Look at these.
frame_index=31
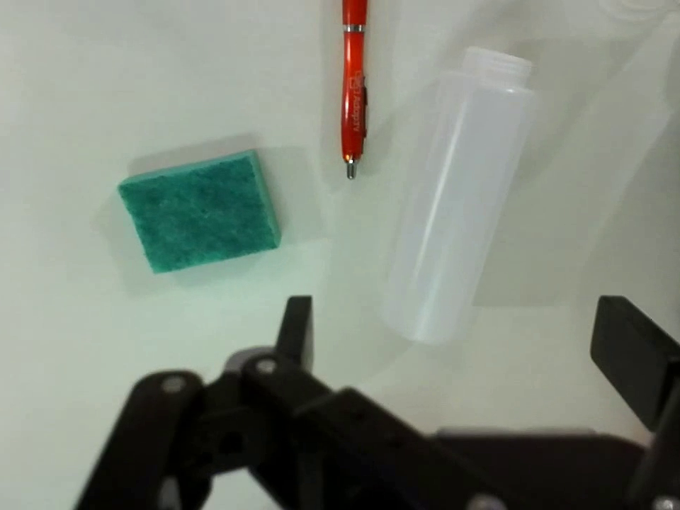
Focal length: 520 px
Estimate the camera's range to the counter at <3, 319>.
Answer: 0.361 metres
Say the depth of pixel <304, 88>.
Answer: 0.304 metres
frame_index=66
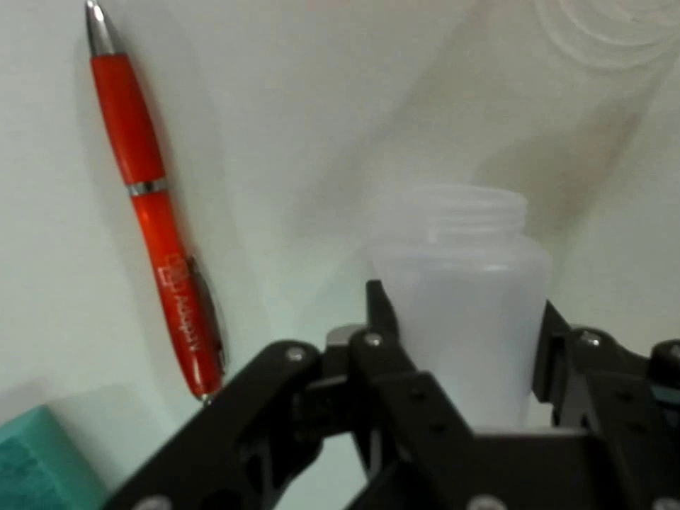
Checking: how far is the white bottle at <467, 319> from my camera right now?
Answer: 0.150 metres
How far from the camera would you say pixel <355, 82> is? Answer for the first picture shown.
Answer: 0.292 metres
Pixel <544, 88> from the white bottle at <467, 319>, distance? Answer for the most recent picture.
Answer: 0.084 metres
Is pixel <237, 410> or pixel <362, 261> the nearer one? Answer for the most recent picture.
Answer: pixel <237, 410>
